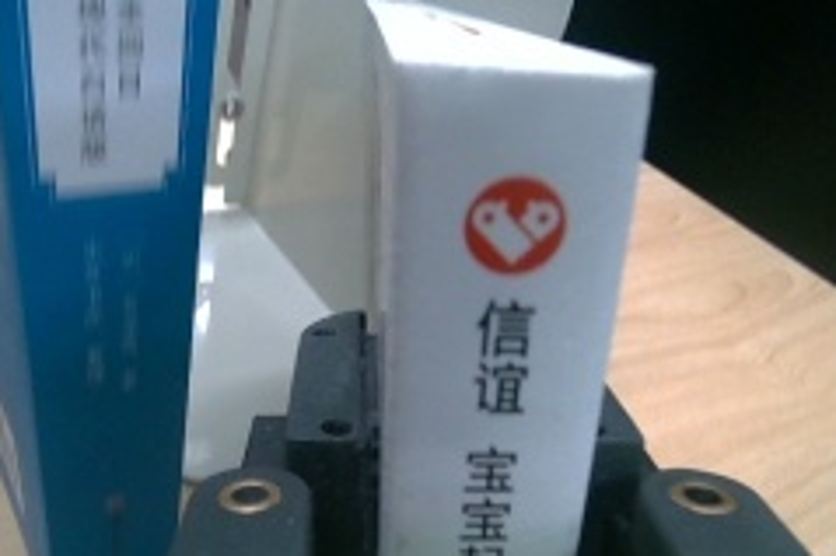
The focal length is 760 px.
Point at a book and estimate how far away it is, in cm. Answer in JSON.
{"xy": [512, 120], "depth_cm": 5.7}
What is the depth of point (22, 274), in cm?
10.9
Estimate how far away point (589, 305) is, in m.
0.063
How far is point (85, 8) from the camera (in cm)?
9.0
